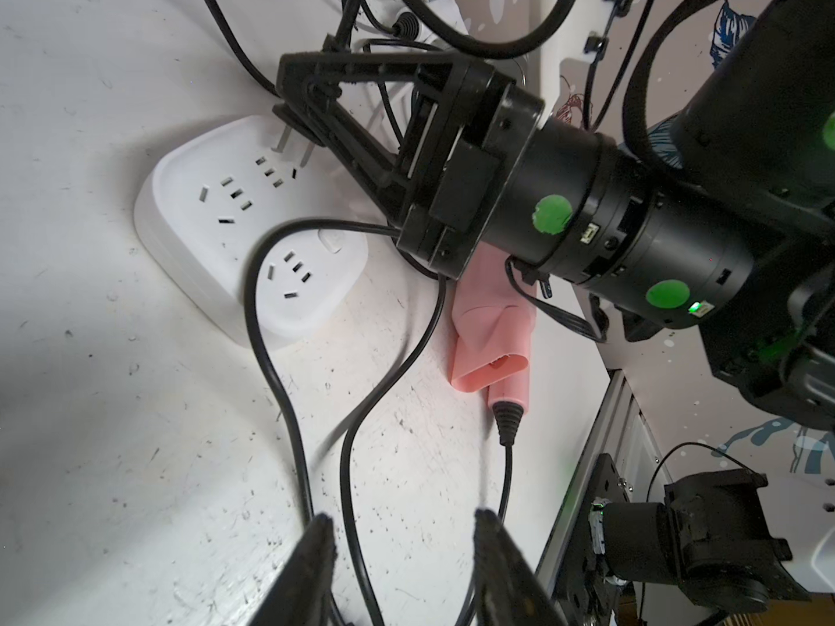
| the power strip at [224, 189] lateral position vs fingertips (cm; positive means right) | -8 |
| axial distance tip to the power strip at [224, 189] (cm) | 12 |
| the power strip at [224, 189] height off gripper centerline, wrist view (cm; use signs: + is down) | -5 |
